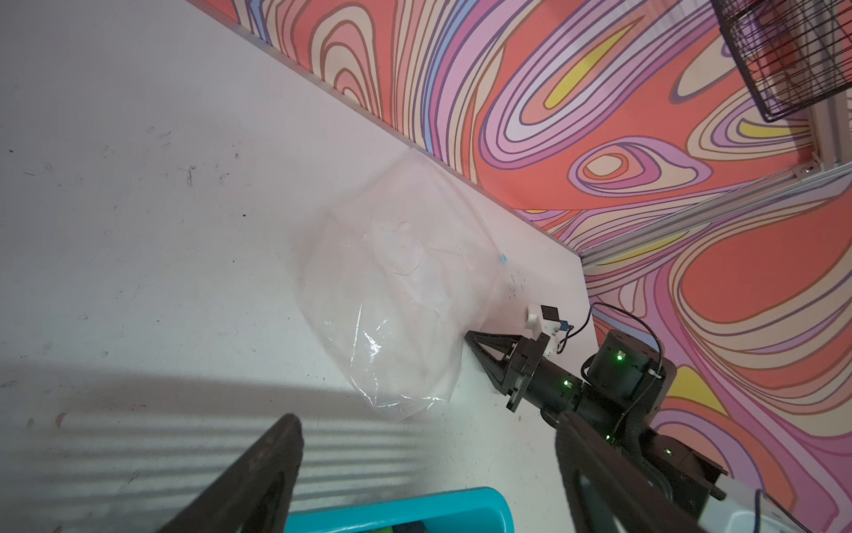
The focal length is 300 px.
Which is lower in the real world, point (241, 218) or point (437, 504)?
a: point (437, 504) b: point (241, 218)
b: point (241, 218)

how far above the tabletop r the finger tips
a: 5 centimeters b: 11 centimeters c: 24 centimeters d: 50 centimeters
c: 24 centimeters

